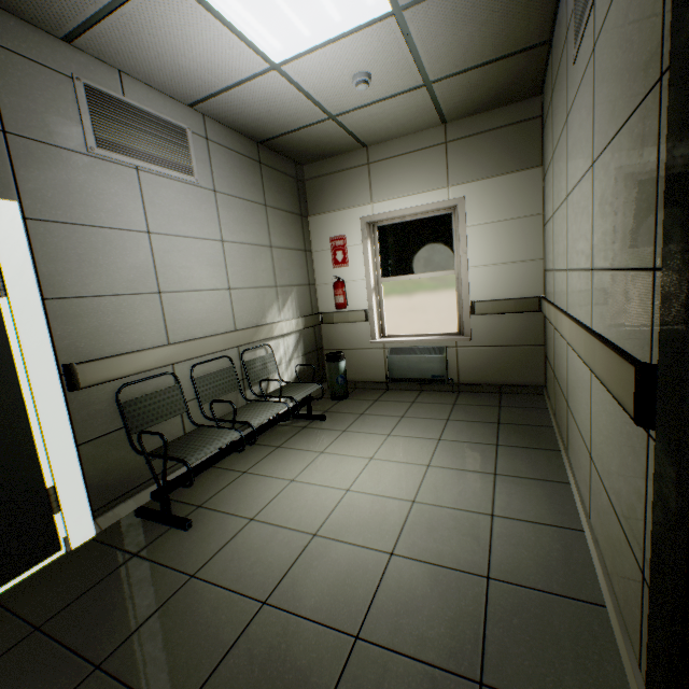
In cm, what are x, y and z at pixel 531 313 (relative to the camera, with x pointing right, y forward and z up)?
(221, 407, 36)

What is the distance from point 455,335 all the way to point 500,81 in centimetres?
274

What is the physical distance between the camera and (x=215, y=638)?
5.08ft

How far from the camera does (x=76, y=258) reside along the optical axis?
2.34 meters

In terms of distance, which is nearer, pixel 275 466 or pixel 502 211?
pixel 275 466

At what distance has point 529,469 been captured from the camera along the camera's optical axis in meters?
2.62

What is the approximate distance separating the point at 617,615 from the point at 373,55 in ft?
12.3

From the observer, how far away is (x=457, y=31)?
2566mm

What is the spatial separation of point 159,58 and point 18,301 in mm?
1993

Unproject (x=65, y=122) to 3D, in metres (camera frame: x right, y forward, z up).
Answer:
(-1.86, 2.29, 1.48)

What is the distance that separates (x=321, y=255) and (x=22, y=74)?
3.42 metres

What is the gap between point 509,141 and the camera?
3.86m

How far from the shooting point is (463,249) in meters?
4.23

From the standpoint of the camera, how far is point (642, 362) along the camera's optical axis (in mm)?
979

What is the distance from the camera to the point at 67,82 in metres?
2.31

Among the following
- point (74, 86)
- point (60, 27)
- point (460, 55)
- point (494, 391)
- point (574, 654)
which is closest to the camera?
point (574, 654)

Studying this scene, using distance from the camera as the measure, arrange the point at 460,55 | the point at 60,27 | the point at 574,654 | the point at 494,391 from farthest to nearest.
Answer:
the point at 494,391 → the point at 460,55 → the point at 60,27 → the point at 574,654

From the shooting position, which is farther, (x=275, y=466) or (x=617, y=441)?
(x=275, y=466)

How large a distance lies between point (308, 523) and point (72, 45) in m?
3.59

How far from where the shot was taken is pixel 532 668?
1308mm

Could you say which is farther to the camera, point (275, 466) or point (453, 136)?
point (453, 136)

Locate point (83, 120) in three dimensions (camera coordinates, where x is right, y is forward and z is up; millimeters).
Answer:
(-1800, 2375, 1547)

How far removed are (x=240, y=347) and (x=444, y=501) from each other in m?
2.50
